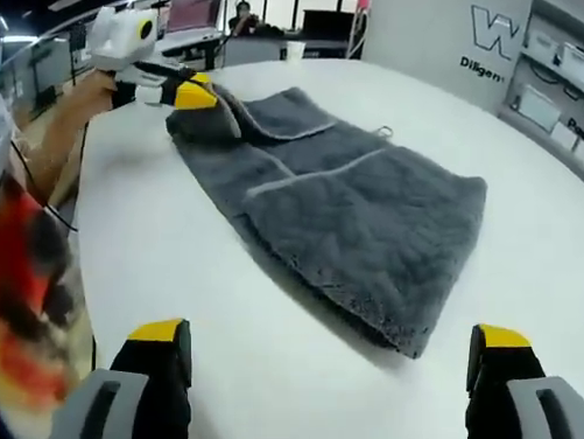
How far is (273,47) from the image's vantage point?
1.942m

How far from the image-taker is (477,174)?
0.309 meters

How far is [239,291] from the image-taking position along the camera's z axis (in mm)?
171

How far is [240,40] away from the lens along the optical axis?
215.6 cm

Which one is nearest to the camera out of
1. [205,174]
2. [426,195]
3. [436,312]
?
[436,312]

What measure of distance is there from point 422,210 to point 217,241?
0.188 m

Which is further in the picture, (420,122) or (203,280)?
(420,122)

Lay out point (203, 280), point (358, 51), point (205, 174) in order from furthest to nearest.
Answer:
point (358, 51) → point (205, 174) → point (203, 280)

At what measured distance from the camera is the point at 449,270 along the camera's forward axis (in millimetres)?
139

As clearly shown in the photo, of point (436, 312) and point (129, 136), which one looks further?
point (129, 136)

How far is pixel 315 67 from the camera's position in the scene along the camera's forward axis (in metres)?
0.766

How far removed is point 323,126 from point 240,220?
0.209 m

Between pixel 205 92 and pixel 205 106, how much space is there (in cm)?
1.6

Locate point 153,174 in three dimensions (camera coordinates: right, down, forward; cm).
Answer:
(-17.4, -5.4, 26.9)

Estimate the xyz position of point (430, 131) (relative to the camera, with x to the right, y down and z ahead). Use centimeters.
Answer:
(27.0, -17.5, 40.9)

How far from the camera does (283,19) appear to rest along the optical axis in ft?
11.549

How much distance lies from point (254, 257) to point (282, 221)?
41 mm

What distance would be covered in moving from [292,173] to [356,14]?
9.364 ft

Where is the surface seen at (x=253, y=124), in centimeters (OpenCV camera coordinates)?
(-5.0, -11.8, 29.2)

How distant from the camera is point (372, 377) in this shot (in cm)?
12.7

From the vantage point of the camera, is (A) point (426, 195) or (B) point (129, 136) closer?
(A) point (426, 195)

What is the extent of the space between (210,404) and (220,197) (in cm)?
18.1

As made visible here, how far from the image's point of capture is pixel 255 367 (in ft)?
0.436
